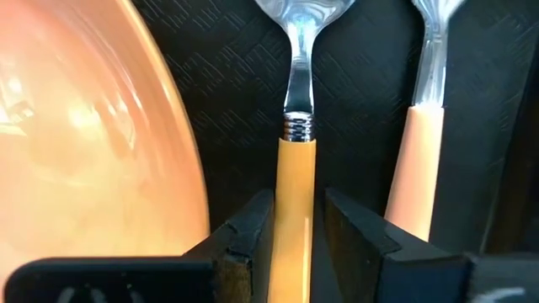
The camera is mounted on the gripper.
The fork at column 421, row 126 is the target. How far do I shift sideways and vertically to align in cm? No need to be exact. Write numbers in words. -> Right: four centimetres and up: three centimetres.
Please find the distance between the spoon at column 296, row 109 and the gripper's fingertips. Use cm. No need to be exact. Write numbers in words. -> Three centimetres.
